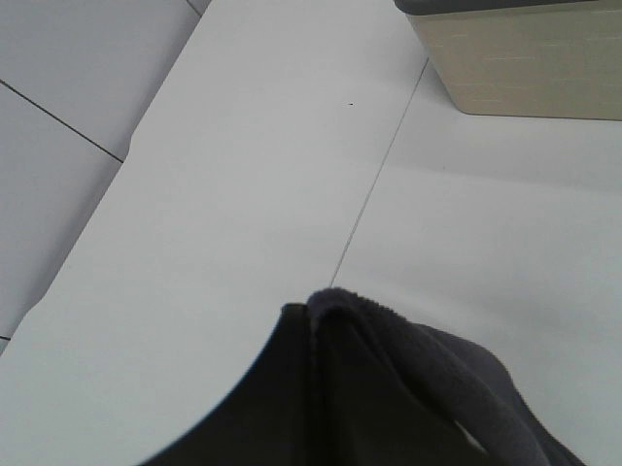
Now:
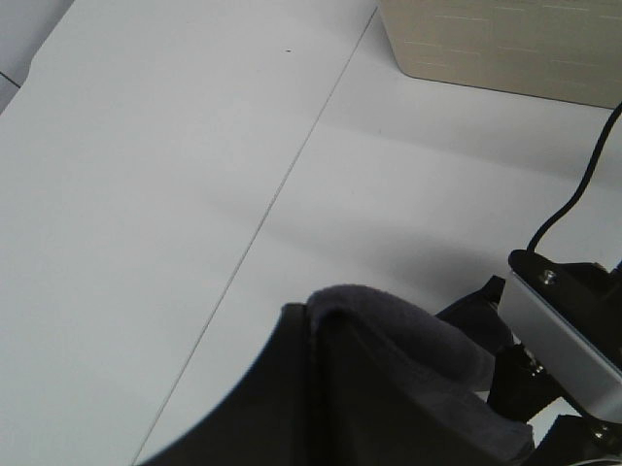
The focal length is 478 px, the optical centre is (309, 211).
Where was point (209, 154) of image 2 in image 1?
[287, 204]
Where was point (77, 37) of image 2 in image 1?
[167, 114]
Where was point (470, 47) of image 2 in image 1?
[522, 82]
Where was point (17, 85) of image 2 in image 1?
[120, 160]
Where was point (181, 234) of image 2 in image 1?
[267, 279]
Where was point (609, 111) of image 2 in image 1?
out of view
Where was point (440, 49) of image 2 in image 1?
[493, 87]
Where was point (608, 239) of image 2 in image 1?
out of view
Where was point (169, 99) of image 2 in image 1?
[248, 159]
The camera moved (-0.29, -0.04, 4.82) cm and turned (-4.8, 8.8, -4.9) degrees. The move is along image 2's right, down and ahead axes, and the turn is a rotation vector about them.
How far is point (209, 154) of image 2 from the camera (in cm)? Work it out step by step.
Match in image 1: (287, 204)
Lens distortion: small
Corrected for the turn = (287, 204) rotated by (4.8, -8.8, 4.9) degrees = (215, 158)
Shift in x = 215 - 209 = 6 px, too small to triangulate
Estimated depth ≈ 64.9 cm
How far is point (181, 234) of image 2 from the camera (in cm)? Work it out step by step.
Match in image 1: (267, 279)
Lens distortion: small
Corrected for the turn = (267, 279) rotated by (4.8, -8.8, 4.9) degrees = (188, 233)
Shift in x = 188 - 181 = 7 px, too small to triangulate
Estimated depth ≈ 61.1 cm
